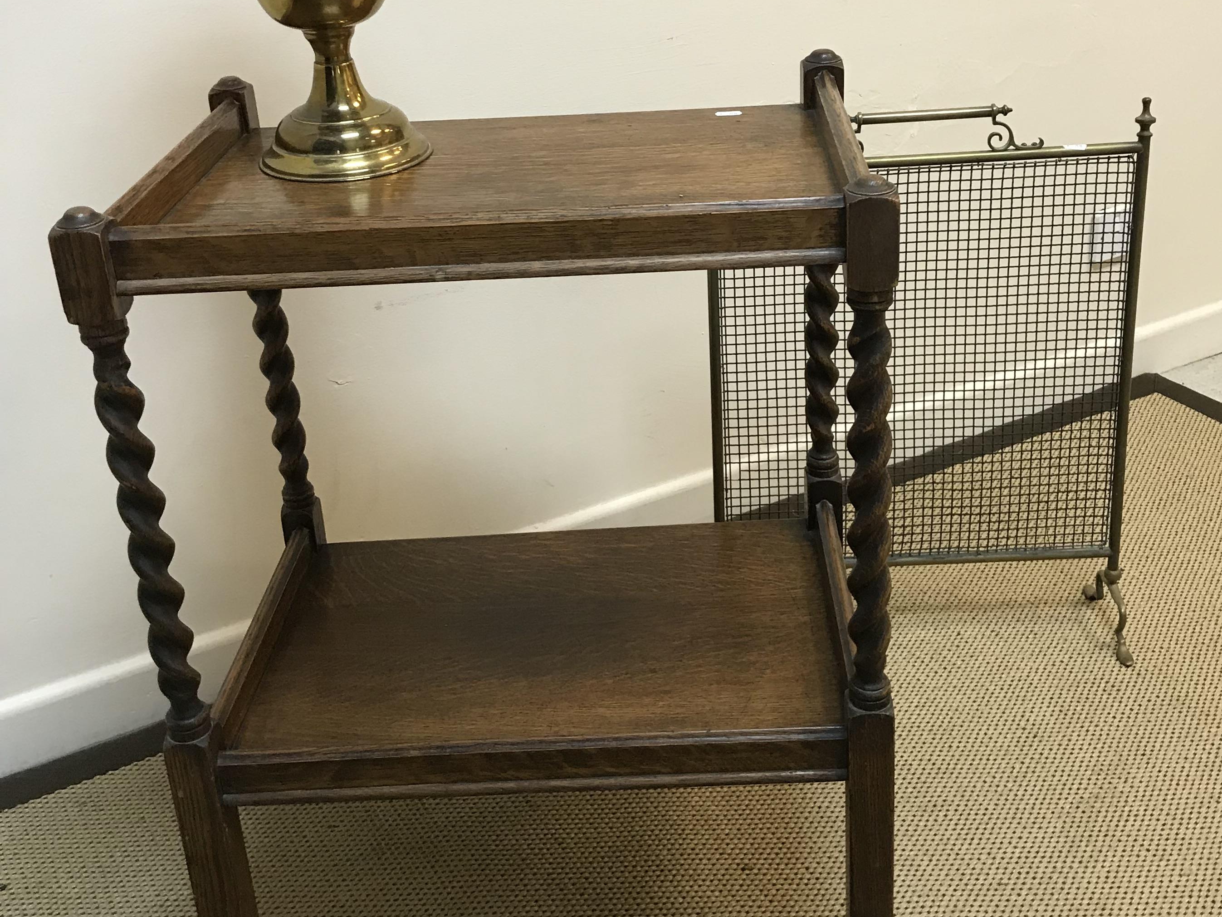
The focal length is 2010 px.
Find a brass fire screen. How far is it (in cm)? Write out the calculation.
Location: (966, 355)
Edge pixels: (717, 516), (1141, 212)
Apparent size = √((1141 − 717)² + (516 − 212)²) = 522 px
True size ≈ 62.1 cm
Distance from the camera = focal length × true size ÷ apparent size = 2010 × 62.1 ÷ 522 = 239.1 cm
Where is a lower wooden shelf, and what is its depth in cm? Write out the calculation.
Location: (540, 664)
Edge pixels: (222, 692), (842, 642)
Apparent size = √((842 − 222)² + (692 − 642)²) = 622 px
True size ≈ 55.4 cm
Distance from the camera = focal length × true size ÷ apparent size = 2010 × 55.4 ÷ 622 = 179.0 cm
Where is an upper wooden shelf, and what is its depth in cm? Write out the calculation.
Location: (494, 205)
Edge pixels: (110, 232), (840, 178)
Apparent size = √((840 − 110)² + (232 − 178)²) = 732 px
True size ≈ 58.0 cm
Distance from the camera = focal length × true size ÷ apparent size = 2010 × 58.0 ÷ 732 = 159.3 cm
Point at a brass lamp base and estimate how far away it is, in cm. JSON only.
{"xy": [326, 4], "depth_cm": 165.6}
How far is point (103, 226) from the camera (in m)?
1.544
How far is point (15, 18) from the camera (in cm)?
186.8
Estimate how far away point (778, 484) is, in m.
2.432
